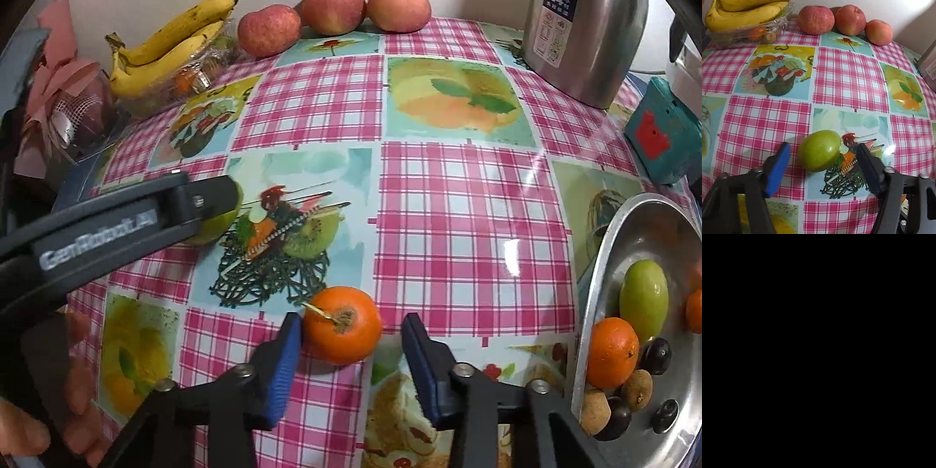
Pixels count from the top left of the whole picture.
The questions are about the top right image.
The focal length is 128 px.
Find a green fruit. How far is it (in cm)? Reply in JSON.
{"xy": [819, 153], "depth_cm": 11.3}
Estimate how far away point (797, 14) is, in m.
0.258
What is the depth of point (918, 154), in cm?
16.4
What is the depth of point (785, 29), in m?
0.220
